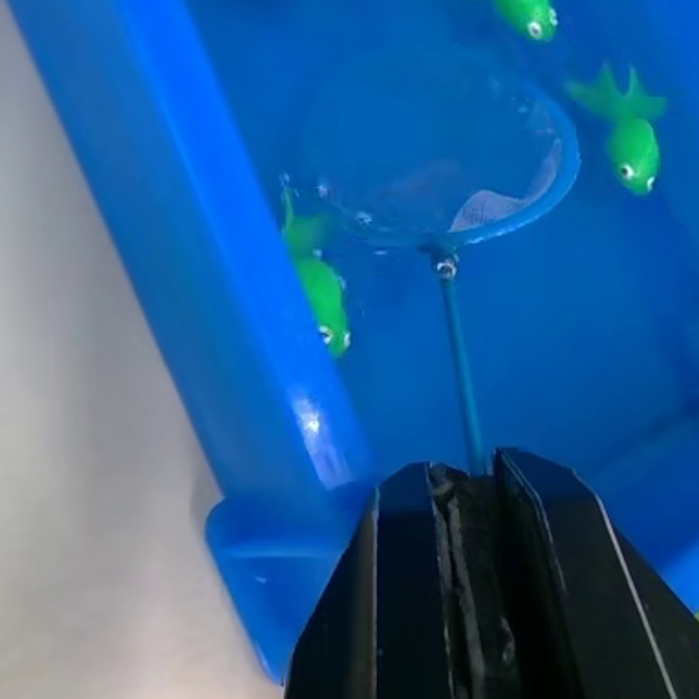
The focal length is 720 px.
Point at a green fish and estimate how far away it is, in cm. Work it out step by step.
Position in the image: (634, 152)
Endpoints: (602, 71), (658, 168)
Size in the image = √((658 - 602)² + (168 - 71)²) = 112 px
Real size ≈ 3.3 cm
Depth = focal length × real size / size in the image = 720 × 3.3 / 112 = 21.2 cm
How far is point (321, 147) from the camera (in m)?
0.17
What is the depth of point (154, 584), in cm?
15.7
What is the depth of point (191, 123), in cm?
10.0
